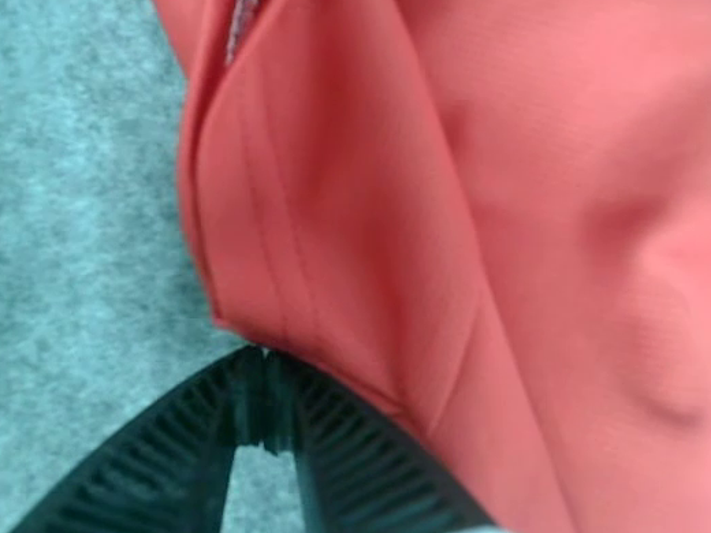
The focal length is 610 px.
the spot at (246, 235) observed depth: 4.9 in
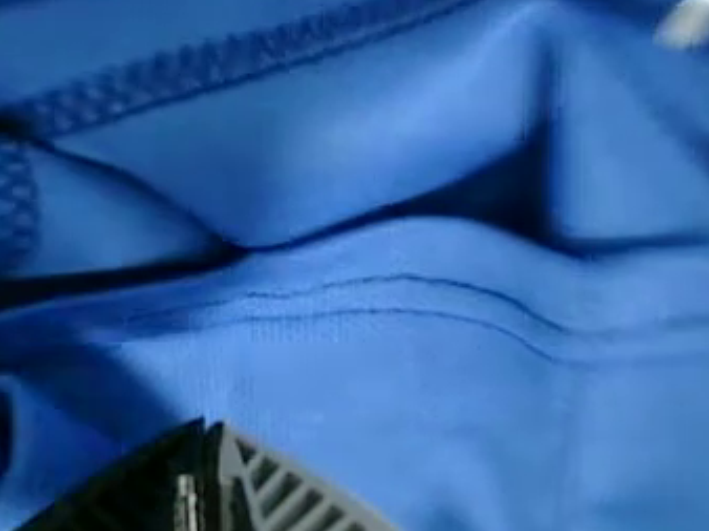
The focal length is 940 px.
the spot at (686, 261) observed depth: 5.0 in
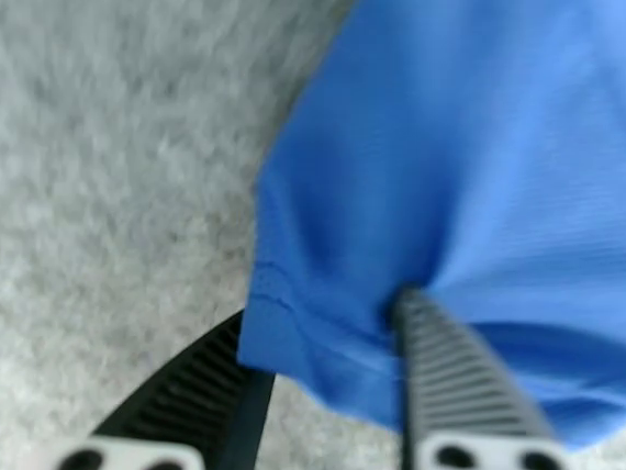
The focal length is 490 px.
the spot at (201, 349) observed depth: 4.0 in
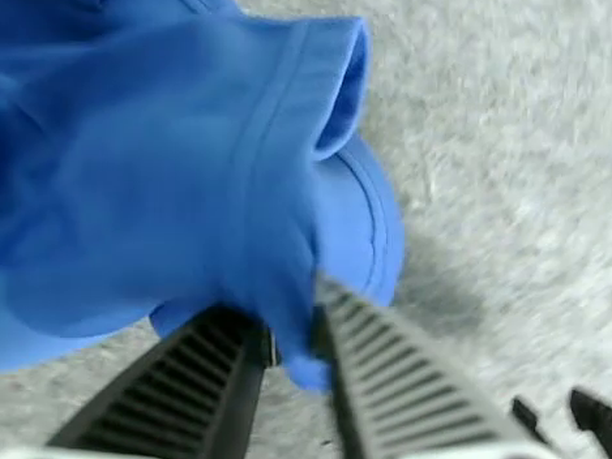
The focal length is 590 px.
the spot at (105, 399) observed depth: 3.5 in
